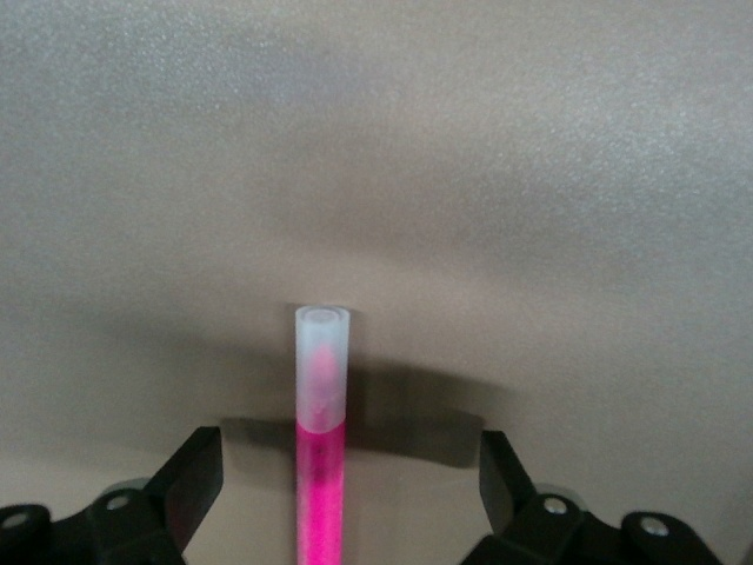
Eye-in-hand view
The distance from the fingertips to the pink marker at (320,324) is 6.1 cm.
